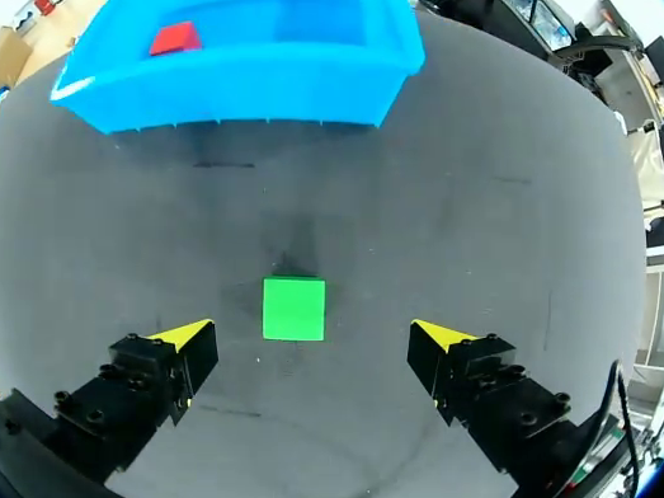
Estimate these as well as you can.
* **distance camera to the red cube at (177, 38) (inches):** 5
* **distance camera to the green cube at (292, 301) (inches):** 5
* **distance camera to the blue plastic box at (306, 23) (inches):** 7
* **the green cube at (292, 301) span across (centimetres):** 3
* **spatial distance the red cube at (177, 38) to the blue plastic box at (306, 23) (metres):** 0.10
